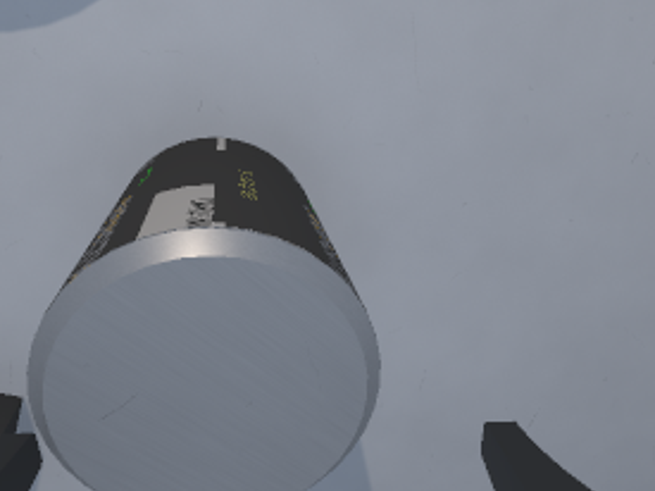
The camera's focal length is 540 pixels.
est. distance the spot at (x=244, y=423) to the can near (x=206, y=342) = 2.2 centimeters.
range to the can near (x=206, y=342) = 10.5 centimeters.
estimated 3D distance, the spot at (x=25, y=296) to the spot at (x=587, y=387) = 26.5 centimeters.
range offset the spot at (x=587, y=387) behind the spot at (x=244, y=423) = 16.1 centimeters.
